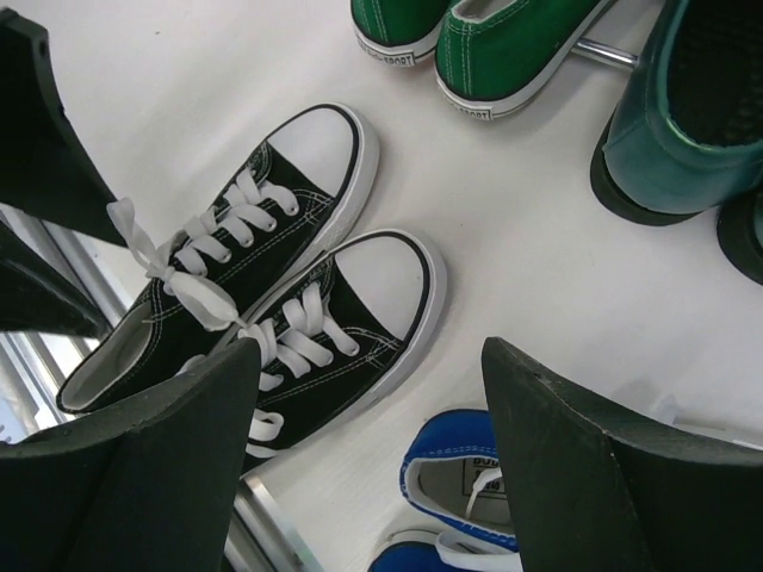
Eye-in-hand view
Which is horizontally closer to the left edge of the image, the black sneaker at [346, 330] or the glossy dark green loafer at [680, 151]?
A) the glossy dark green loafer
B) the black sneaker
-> B) the black sneaker
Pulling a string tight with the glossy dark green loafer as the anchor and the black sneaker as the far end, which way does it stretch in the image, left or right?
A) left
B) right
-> A) left
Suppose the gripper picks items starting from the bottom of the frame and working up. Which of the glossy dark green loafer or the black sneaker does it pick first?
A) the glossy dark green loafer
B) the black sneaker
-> B) the black sneaker
